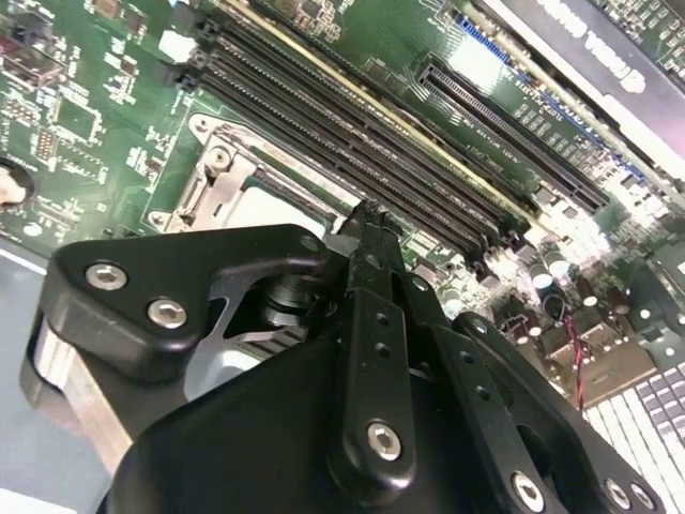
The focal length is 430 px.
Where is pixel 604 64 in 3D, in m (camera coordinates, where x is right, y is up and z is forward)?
(0.050, 0.036, 0.080)

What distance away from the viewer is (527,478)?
66mm

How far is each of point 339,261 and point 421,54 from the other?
0.267 feet

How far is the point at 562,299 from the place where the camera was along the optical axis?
0.19m

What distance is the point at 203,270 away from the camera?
0.08 m

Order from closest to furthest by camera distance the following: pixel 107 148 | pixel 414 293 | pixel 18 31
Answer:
pixel 414 293 < pixel 18 31 < pixel 107 148

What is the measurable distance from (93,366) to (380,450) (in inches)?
1.84

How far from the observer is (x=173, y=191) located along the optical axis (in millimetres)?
190

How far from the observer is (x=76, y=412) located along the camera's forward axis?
2.79 inches

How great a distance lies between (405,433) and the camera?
6.6 centimetres

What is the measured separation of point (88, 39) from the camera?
154 millimetres

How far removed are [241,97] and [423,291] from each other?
0.10 metres

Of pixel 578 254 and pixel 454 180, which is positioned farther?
pixel 578 254

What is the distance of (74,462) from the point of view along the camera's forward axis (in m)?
0.18

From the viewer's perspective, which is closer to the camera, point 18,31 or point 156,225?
point 18,31

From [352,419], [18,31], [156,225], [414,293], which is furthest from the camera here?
[156,225]

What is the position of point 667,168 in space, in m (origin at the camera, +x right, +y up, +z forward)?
(0.070, 0.019, 0.090)

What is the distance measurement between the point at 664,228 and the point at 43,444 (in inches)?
10.84

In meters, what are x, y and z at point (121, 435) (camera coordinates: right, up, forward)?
(-0.032, -0.027, 0.062)

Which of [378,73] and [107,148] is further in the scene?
[107,148]

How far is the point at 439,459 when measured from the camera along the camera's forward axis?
7.2 centimetres

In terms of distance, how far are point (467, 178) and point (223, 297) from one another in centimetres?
12.0

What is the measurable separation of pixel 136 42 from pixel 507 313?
19.8 centimetres
